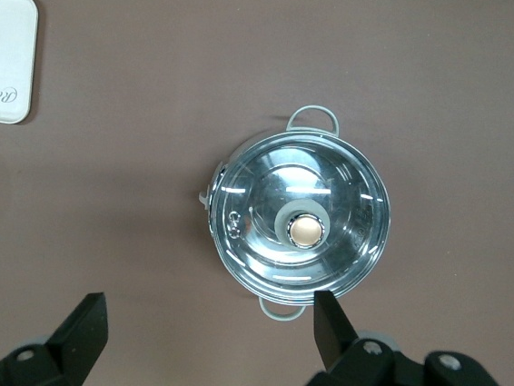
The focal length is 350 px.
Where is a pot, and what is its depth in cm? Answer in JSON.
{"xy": [297, 203], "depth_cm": 44.2}
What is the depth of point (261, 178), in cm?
55.4
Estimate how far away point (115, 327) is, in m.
0.636
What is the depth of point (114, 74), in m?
0.596
